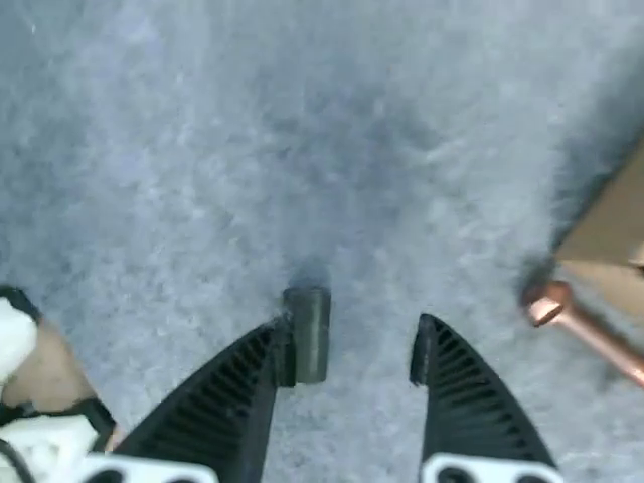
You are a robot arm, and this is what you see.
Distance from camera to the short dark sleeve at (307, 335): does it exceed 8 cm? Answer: Yes
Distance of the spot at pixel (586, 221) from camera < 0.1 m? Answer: No
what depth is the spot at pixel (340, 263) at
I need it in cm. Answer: 17.8 cm
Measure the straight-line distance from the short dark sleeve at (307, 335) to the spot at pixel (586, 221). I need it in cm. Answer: 11.2 cm
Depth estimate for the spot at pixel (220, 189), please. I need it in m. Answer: 0.180 m
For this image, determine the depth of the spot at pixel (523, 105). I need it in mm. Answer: 179 mm
